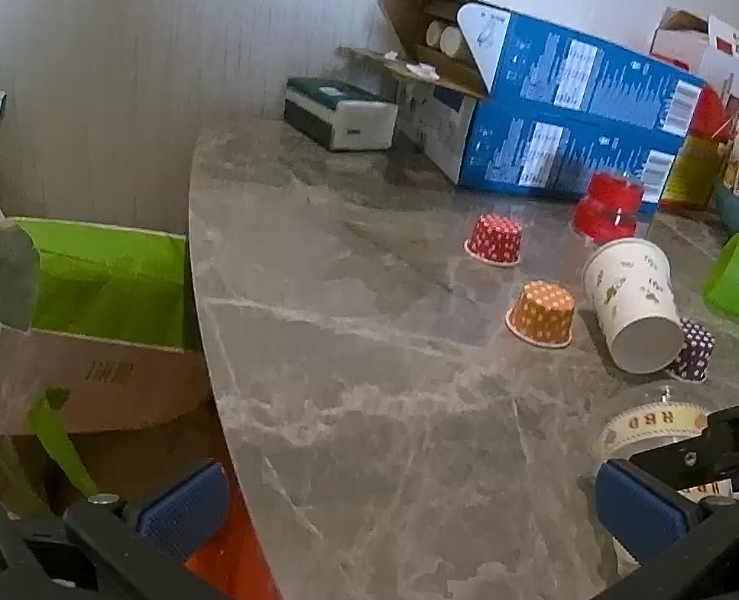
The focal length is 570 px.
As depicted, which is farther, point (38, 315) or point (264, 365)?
point (38, 315)

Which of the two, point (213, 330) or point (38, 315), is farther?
point (38, 315)

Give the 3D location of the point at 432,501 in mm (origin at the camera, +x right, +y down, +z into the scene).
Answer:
(28, 91, 246)

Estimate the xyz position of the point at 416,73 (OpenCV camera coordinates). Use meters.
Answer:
(0.048, -0.245, 0.580)

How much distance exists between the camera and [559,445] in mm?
289

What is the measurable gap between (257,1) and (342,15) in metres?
0.118

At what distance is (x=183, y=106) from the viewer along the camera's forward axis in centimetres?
71.1

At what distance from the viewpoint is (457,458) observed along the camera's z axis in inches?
10.68

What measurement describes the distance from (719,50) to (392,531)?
3.059 feet

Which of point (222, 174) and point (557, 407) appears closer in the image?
point (557, 407)

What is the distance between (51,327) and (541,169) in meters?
0.526

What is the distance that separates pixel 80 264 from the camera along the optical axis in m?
0.394

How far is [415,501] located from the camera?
24.4 centimetres

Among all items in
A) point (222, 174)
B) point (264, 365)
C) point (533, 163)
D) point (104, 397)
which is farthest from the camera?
point (533, 163)

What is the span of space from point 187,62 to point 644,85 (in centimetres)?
57.5

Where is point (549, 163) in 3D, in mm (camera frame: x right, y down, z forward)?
(206, -160, 624)

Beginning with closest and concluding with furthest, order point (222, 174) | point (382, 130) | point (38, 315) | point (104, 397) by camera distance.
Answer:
point (38, 315), point (104, 397), point (222, 174), point (382, 130)

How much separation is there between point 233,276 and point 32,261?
156 millimetres

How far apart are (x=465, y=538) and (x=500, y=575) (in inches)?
0.92

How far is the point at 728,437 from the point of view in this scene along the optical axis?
0.153m

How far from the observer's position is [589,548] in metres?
0.230

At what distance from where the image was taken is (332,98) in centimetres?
63.9

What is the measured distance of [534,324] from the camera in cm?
36.9
